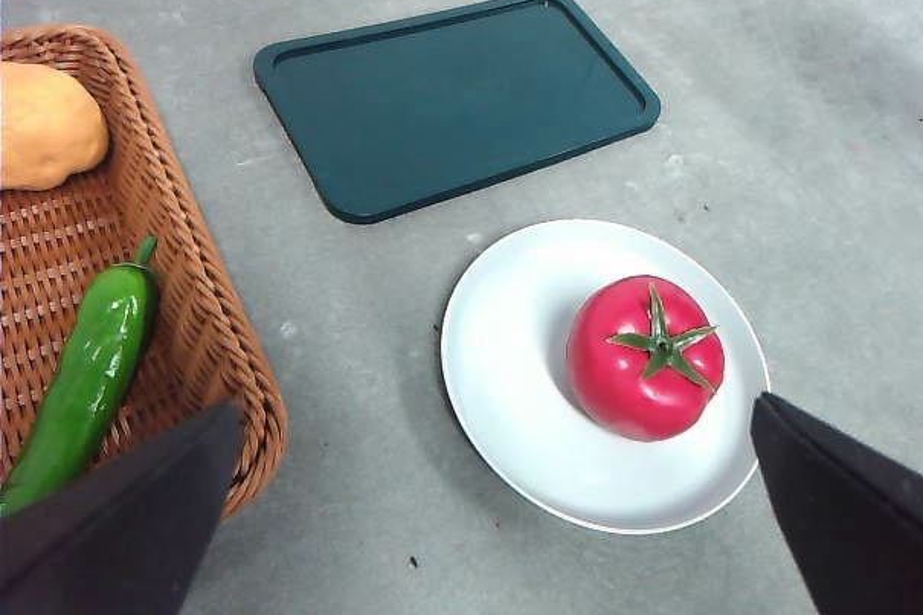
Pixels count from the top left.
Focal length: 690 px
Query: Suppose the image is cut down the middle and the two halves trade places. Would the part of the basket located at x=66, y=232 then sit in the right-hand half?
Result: Yes.
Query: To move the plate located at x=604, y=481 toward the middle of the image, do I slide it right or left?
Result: Left.
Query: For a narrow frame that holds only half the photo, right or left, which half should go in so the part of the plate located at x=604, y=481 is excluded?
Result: Left.
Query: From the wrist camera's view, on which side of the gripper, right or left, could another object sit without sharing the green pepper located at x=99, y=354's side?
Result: Right.
